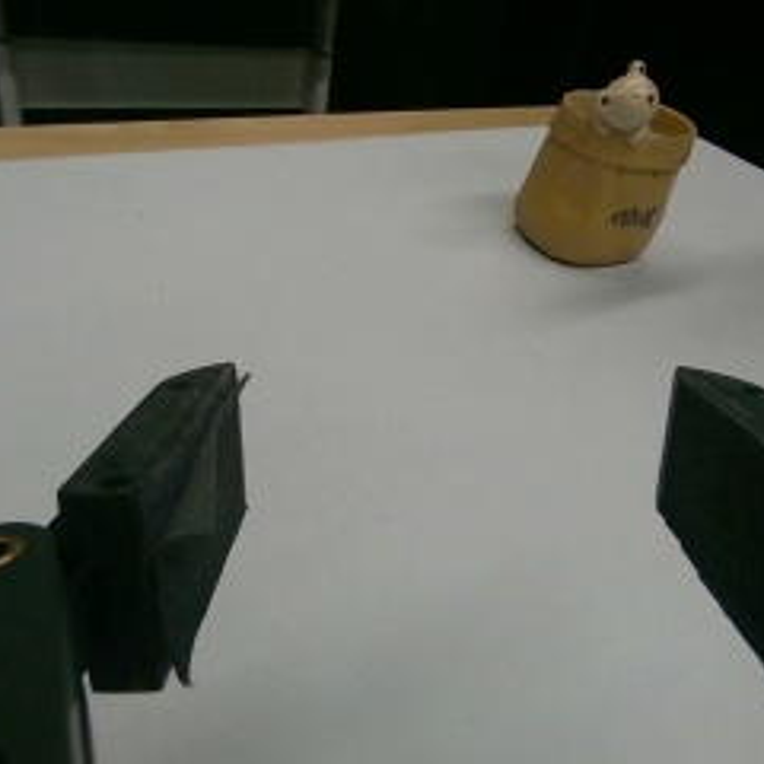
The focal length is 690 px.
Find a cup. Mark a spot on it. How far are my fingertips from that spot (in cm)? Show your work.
Where the fingertips would meet: pixel (448, 422), depth ≈ 11.2 cm
Cup: pixel (603, 179), depth ≈ 36.0 cm
Forward = object depth - fingertip depth = 36.0 - 11.2 = 24.8 cm
Right of the fingertips ≈ 10.5 cm
Down from the fingertips ≈ -11.2 cm
Distance = sqrt(forward^2 + right^2 + down^2) = sqrt(24.8^2 + 10.5^2 + (-11.2)^2) = 29.2 cm
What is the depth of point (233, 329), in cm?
29.2
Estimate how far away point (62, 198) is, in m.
0.350
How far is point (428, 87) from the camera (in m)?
1.795
